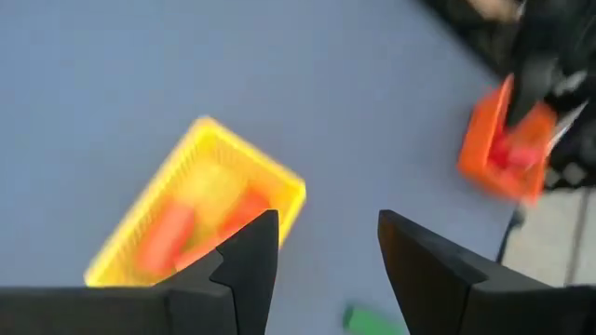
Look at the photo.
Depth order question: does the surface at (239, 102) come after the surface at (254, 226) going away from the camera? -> yes
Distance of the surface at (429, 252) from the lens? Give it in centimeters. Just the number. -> 7.1
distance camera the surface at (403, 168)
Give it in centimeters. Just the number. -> 41.2
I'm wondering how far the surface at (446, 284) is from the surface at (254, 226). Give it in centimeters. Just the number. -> 5.1
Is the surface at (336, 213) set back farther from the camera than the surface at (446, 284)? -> yes
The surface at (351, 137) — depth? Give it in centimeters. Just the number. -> 38.8
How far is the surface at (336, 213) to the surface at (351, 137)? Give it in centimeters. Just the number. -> 10.0
